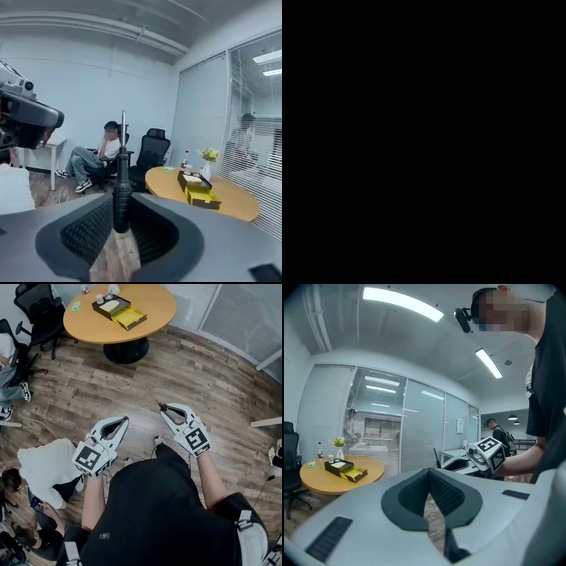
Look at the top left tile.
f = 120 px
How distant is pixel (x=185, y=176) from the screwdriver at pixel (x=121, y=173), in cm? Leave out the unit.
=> 94.8
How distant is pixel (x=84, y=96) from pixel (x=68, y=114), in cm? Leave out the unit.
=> 42.0
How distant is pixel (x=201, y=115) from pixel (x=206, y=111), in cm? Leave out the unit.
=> 12.0
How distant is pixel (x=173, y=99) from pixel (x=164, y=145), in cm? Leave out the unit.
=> 106.6
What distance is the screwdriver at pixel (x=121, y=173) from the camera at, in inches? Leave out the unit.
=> 4.4
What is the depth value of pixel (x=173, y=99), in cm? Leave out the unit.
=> 250.7
